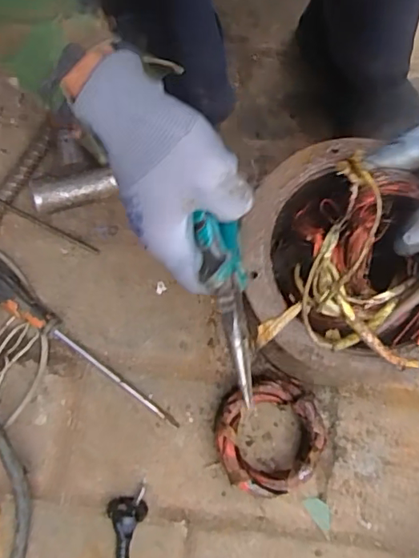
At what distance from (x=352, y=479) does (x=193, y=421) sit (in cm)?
15.6

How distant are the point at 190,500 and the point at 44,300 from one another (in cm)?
24.1

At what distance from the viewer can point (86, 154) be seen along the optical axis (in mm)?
554

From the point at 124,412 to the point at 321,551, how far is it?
0.708 ft

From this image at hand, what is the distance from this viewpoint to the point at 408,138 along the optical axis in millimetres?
322

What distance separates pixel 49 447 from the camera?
53.2 cm

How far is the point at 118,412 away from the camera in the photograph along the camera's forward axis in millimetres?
529

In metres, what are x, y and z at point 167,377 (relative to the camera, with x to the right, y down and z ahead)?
(-0.041, 0.094, 0.535)

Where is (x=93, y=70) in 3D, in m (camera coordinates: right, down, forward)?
(-0.063, -0.114, 0.281)

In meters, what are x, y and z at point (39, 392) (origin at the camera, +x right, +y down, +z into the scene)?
(-0.163, 0.107, 0.538)

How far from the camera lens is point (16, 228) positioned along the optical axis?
58.5 centimetres

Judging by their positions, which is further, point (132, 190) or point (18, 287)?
point (18, 287)

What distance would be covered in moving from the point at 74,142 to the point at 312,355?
1.197 ft

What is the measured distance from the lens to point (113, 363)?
1.785ft

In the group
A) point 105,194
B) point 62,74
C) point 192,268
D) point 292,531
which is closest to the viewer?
point 62,74

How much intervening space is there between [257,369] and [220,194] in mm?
279

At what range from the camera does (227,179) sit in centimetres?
28.5

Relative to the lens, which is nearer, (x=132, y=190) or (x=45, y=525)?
(x=132, y=190)

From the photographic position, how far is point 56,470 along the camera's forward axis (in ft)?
1.729

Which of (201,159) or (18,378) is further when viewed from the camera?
(18,378)

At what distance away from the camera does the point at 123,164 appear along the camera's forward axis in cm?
29.4

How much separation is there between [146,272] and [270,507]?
0.251 m

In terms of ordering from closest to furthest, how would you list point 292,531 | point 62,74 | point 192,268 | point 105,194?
point 62,74, point 192,268, point 292,531, point 105,194
